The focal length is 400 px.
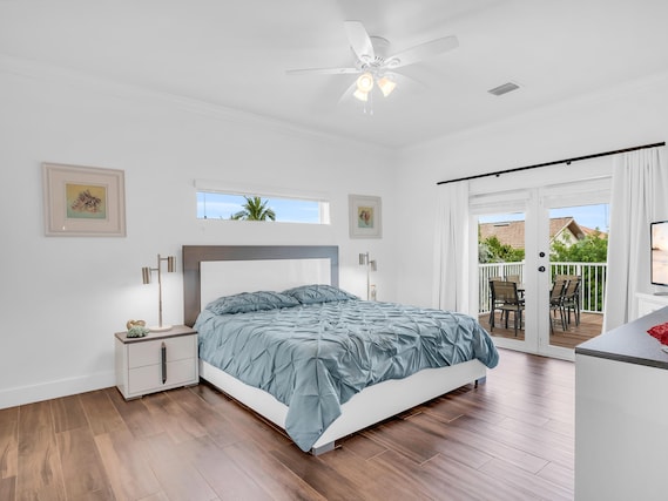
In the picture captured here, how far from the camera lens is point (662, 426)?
4.22 feet

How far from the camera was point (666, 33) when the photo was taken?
9.41 ft

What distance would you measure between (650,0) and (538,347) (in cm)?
347

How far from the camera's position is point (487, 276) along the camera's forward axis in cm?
524

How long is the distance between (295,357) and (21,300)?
2.42 m

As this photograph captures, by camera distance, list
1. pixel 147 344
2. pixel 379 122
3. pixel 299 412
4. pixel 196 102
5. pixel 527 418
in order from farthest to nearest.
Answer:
pixel 379 122
pixel 196 102
pixel 147 344
pixel 527 418
pixel 299 412

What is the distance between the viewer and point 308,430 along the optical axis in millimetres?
2296

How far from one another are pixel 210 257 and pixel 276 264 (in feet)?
2.65

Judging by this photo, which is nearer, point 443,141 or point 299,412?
point 299,412

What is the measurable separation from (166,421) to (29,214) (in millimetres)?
2049

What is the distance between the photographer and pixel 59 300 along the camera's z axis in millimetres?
3406

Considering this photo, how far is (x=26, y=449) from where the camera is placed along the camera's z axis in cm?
250

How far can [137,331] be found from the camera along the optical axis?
343 centimetres

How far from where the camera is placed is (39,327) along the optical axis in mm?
3327

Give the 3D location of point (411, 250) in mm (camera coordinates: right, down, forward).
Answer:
(1156, 0, 5921)

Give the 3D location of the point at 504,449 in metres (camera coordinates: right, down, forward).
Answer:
(1.05, 1.23, 2.43)

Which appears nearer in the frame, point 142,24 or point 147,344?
point 142,24

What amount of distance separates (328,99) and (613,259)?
3.20 metres

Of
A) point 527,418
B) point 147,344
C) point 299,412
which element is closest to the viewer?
point 299,412

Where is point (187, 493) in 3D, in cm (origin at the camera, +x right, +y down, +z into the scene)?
(-75, 124, 204)

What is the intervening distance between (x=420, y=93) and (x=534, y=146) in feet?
5.29

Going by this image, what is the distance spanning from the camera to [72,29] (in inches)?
110

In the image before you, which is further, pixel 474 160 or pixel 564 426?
pixel 474 160
